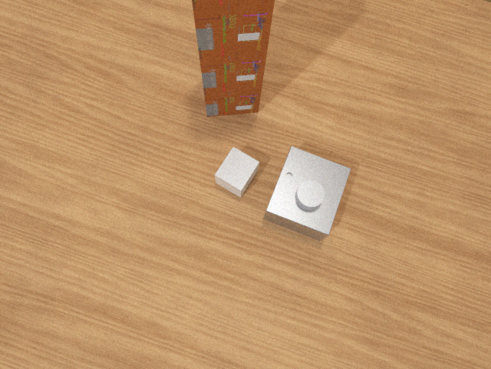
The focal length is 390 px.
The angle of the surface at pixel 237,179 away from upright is 90°.
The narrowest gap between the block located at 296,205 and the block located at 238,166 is 0.9 inches.
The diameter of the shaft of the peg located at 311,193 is 1.0 inches.
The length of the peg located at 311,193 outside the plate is 0.5 inches.
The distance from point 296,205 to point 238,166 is 2.7 inches.
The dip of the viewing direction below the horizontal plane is 74°.
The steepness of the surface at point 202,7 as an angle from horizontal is 90°.
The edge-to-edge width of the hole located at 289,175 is 0.3 inches.
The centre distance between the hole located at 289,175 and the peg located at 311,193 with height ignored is 1.1 inches.
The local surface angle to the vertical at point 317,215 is 90°.
